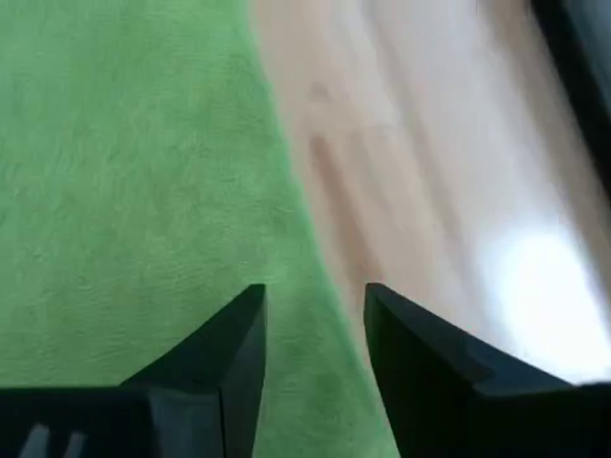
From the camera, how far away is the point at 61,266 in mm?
110

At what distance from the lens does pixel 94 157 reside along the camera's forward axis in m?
0.120

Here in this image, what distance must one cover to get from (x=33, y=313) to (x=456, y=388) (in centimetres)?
10.4

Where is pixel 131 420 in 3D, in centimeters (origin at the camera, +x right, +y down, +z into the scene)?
(-1.5, 1.6, 3.4)

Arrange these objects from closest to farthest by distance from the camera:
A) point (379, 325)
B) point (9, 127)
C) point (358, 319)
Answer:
point (379, 325)
point (9, 127)
point (358, 319)

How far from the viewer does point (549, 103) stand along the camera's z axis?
0.207 meters

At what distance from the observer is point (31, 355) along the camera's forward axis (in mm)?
103

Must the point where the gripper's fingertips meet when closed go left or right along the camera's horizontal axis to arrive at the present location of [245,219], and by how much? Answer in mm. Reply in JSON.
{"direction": "left", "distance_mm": 23}

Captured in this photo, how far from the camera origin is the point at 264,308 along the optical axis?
92mm

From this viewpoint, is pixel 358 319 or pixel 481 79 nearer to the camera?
pixel 358 319

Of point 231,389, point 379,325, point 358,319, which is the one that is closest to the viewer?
point 231,389

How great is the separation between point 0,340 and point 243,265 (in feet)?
0.224

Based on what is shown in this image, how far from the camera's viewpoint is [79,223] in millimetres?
114

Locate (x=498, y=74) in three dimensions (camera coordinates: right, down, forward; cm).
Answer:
(8.9, -7.2, 19.8)

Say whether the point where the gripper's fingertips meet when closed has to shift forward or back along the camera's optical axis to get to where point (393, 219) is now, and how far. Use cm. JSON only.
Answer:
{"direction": "forward", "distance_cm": 4.8}

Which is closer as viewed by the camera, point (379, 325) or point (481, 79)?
point (379, 325)

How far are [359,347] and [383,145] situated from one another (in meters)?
0.077

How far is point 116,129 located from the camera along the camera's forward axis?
12.4 centimetres

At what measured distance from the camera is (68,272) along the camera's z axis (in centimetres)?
11.0

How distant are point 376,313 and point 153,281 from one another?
0.214ft

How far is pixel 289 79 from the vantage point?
153 millimetres

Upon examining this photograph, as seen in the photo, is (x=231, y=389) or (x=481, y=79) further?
(x=481, y=79)

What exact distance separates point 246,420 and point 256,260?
0.062 metres

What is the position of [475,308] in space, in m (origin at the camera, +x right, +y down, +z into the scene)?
(0.065, 0.031, 0.162)

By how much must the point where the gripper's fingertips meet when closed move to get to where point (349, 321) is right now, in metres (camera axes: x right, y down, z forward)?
(0.011, 0.012, 0.031)

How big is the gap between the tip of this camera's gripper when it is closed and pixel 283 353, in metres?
0.030

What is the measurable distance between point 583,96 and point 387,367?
195 millimetres
